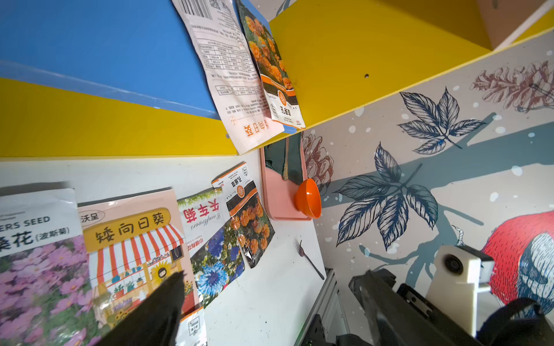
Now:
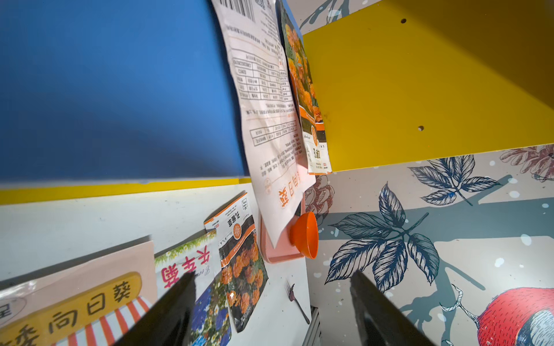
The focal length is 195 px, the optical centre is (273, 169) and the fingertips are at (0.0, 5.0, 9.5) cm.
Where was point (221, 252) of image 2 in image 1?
[228, 205]
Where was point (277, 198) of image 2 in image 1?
[242, 130]
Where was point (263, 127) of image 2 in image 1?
[227, 86]
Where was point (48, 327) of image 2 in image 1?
[118, 231]
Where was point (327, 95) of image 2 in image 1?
[296, 66]
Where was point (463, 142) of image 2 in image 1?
[401, 77]
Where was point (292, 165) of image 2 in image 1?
[258, 115]
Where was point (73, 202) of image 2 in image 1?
[119, 161]
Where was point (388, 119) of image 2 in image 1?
[342, 74]
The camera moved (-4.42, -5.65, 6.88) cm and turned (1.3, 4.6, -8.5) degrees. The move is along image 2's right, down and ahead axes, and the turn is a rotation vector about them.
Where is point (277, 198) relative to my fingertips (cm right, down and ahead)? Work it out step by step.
Match in image 1: (242, 130)
Lens distortion: small
With the camera's turn undone = (242, 130) rotated by (-1.3, -4.6, 8.5) degrees = (232, 129)
Parallax in y = 129 − 198 = -69 px
Pixels from centre = 129 − 169 = -40 px
Depth = (focal length × move down − pixels from centre × move ahead) ÷ parallax = (195 × (-5.65) − (-40) × 6.88) ÷ (-69) = (-1101.75 − (-275.2)) ÷ (-69) = -826.55 ÷ (-69) = 12.0 cm
Right of the camera = (x − centre x) × depth ÷ focal length = (277 − 273) × 12.0 ÷ 195 = 0.2 cm
Down from the camera = (y − centre y) × depth ÷ focal length = (198 − 169) × 12.0 ÷ 195 = 1.8 cm
Offset = (right, down, depth) − fingertips = (0.2, 1.8, 12.0) − (0.0, 5.0, 9.5) = (0.2, -3.2, 2.5) cm
If I closed now, would that point be between the fingertips? no
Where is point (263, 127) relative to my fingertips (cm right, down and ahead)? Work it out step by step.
Match in image 1: (227, 86)
Lens distortion: small, but non-square pixels can throw off triangulation
Estimated depth ≈ 12.3 cm
Right of the camera ≈ -0.6 cm
Down from the camera ≈ -2.4 cm
Offset = (right, down, depth) − fingertips = (-0.6, -2.4, 12.3) − (0.0, 5.0, 9.5) = (-0.6, -7.4, 2.8) cm
If I closed now, would that point be between the fingertips? no
